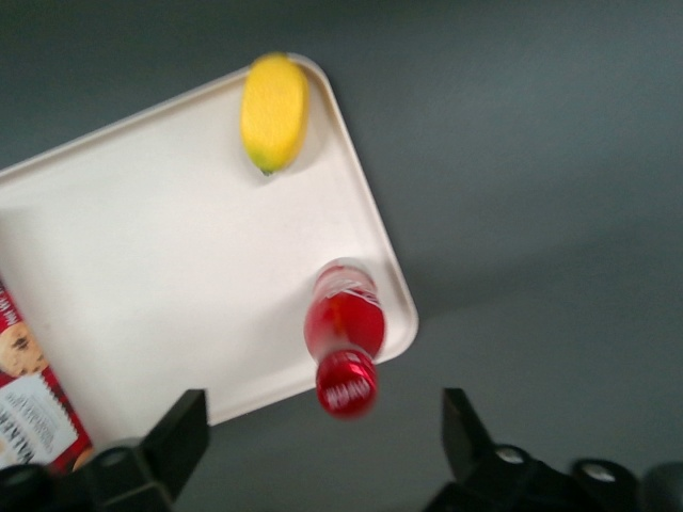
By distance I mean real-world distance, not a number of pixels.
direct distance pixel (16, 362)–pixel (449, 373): 374 millimetres
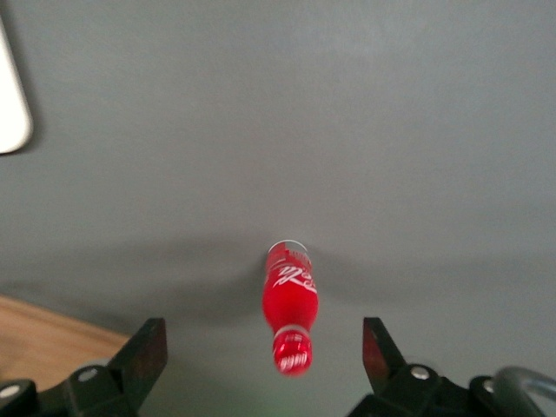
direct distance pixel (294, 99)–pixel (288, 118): 22 millimetres
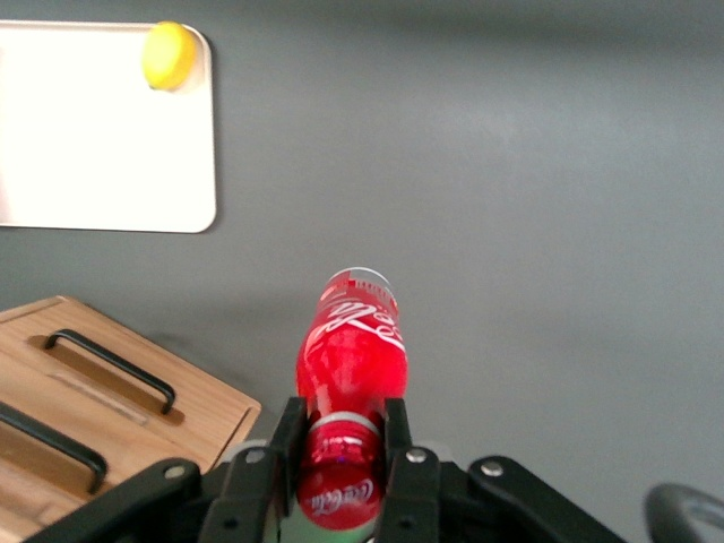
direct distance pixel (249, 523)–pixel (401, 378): 103 millimetres
